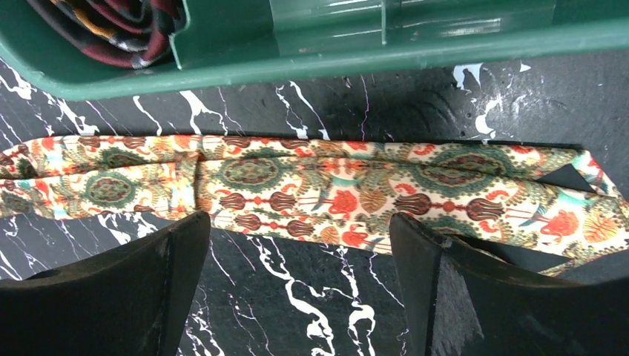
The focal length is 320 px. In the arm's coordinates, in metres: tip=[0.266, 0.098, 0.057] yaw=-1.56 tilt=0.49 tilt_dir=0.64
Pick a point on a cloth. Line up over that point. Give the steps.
Cloth: at (315, 190)
Going straight down, the gripper lands at: (316, 188)
Error right in the picture ≈ 0.000 m
Error up in the picture ≈ -0.001 m
Picture right, in the arm's axes = (cos(yaw), sin(yaw)) = (cos(-1.56), sin(-1.56)) = (0.011, -1.000)
Picture up, in the arm's axes = (-sin(yaw), cos(yaw)) = (1.000, 0.011)
Move = error right * picture right + error up * picture up = 0.000 * (0.011, -1.000) + (-0.001) * (1.000, 0.011) = (-0.001, 0.000) m
Goal = tip + move = (0.266, 0.098) + (-0.001, 0.000) = (0.265, 0.098) m
Distance to move = sqrt((-0.001)^2 + 0.000^2) = 0.001 m
Lined up to begin with (within 0.02 m)? 0.001 < 0.02, so yes
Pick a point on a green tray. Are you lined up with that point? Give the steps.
Green tray: at (300, 29)
Going straight down, the gripper lands at: (316, 188)
Error right in the picture ≈ -0.011 m
Error up in the picture ≈ 0.079 m
Picture right, in the arm's axes = (cos(yaw), sin(yaw)) = (cos(-1.56), sin(-1.56)) = (0.011, -1.000)
Picture up, in the arm's axes = (-sin(yaw), cos(yaw)) = (1.000, 0.011)
Move = error right * picture right + error up * picture up = -0.011 * (0.011, -1.000) + 0.079 * (1.000, 0.011) = (0.079, 0.012) m
Goal = tip + move = (0.266, 0.098) + (0.079, 0.012) = (0.345, 0.110) m
Distance to move = sqrt(0.079^2 + 0.012^2) = 0.080 m
Lined up (within 0.02 m)? 0.080 >= 0.02, so no
